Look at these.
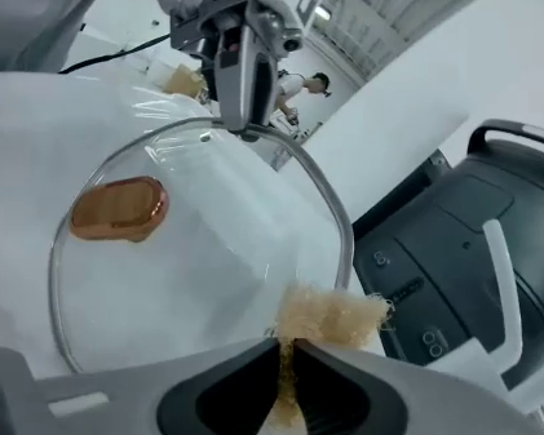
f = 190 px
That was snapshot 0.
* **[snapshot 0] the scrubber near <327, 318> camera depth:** 10.6 cm
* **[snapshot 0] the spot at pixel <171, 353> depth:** 19.0 cm
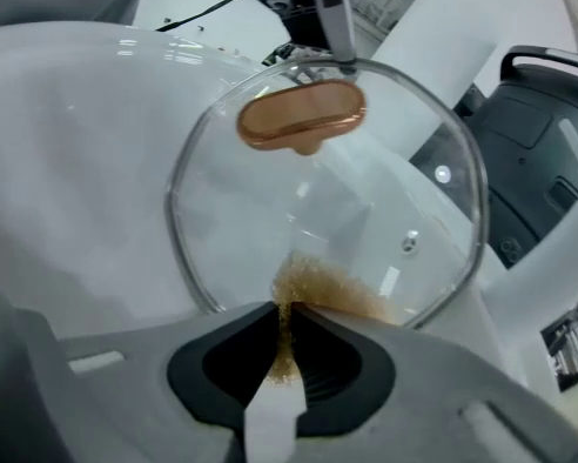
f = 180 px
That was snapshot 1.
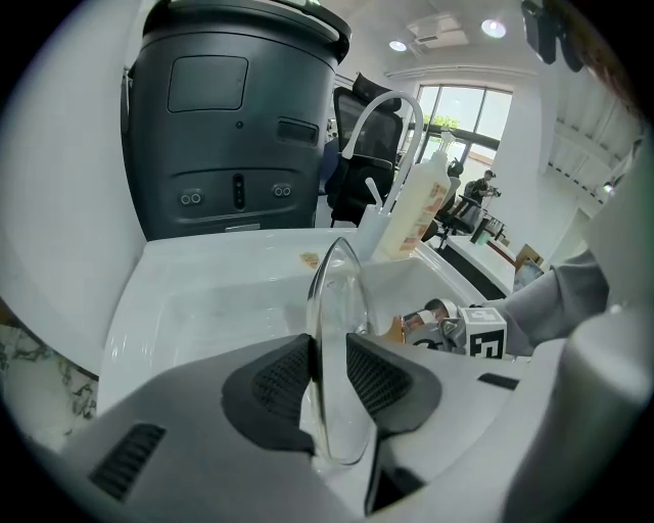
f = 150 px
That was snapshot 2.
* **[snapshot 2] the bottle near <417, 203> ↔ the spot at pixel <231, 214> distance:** 44.9 cm
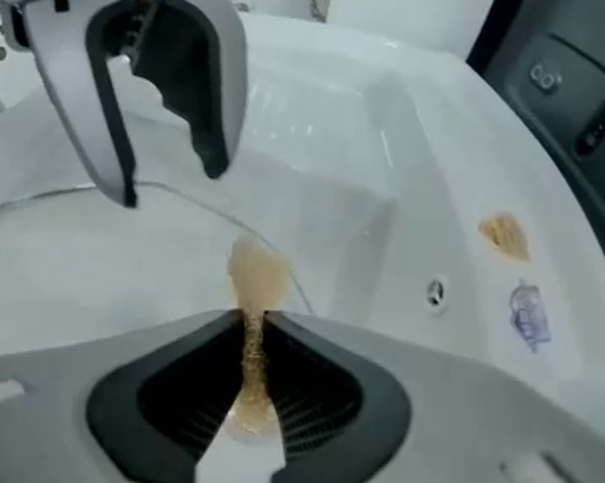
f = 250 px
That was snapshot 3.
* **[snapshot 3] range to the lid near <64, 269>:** 18.1 cm
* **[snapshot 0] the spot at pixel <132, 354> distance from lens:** 16.3 cm
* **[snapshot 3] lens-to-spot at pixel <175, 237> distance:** 23.7 cm
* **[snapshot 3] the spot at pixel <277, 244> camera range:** 26.6 cm
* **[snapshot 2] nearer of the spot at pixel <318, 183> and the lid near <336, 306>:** The lid near <336, 306>
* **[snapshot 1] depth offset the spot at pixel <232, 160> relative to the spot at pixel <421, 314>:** 10.2 cm
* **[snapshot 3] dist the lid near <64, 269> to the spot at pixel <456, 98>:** 45.3 cm
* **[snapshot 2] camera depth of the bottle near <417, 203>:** 29.6 cm
